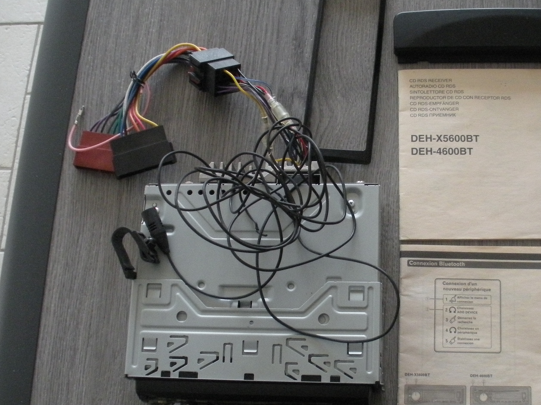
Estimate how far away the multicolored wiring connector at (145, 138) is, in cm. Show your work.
Opposite edges: (74, 164), (270, 87)
Physical size ≈ 17.3 cm
Size in the image = √((270 − 74)² + (164 − 87)²) = 211 px
Focal length ≈ 790 px
Distance from the camera = focal length × physical size ÷ size in the image = 790 × 17.3 ÷ 211 = 64.8 cm
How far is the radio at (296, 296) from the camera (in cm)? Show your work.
Opposite edges: (131, 283), (382, 283)
Physical size ≈ 19.3 cm
Size in the image = 382 − 131 = 251 px
Distance from the camera = focal length × physical size ÷ size in the image = 790 × 19.3 ÷ 251 = 60.7 cm
